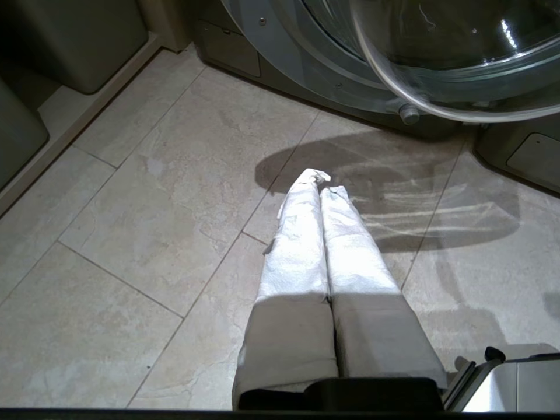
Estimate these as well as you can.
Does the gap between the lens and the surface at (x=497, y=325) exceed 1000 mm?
no

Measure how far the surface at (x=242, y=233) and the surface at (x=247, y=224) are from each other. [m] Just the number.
0.023

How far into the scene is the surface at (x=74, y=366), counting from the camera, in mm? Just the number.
687

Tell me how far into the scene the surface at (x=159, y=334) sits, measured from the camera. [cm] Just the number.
70.1

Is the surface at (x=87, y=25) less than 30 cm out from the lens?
no

